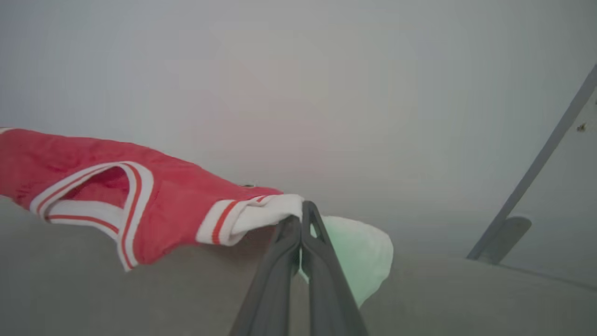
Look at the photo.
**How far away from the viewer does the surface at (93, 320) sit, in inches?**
Approximately 8.6 inches.

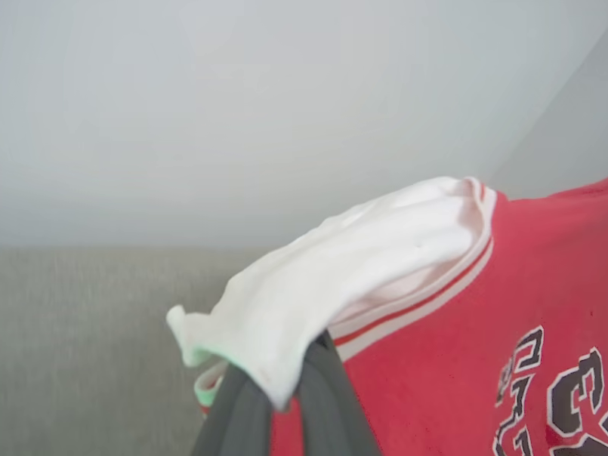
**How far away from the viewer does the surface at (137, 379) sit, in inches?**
Approximately 7.8 inches.

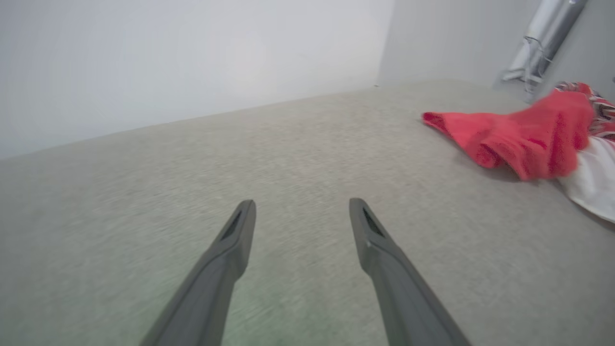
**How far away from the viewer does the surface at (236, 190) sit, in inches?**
Approximately 8.4 inches.

